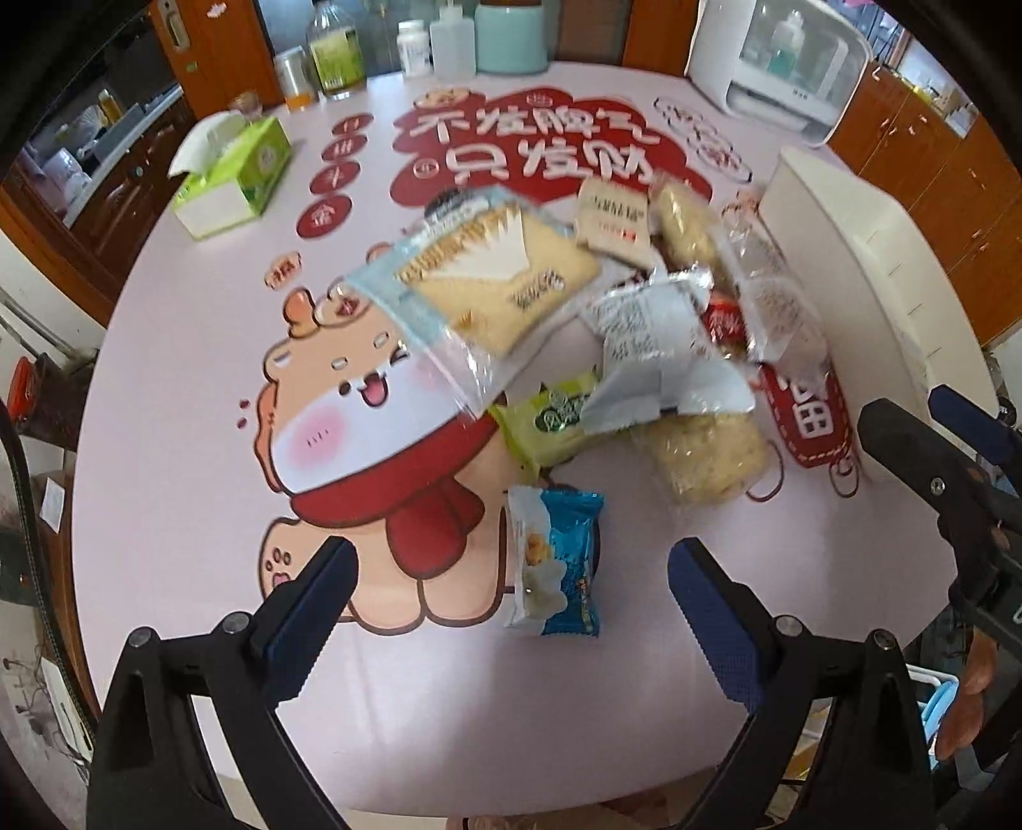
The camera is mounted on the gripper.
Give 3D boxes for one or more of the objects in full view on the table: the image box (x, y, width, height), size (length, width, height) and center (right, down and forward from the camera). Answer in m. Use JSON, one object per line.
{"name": "blue snack packet", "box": [507, 487, 97, 150], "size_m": [0.076, 0.049, 0.022], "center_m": [0.022, 0.076, 0.194]}

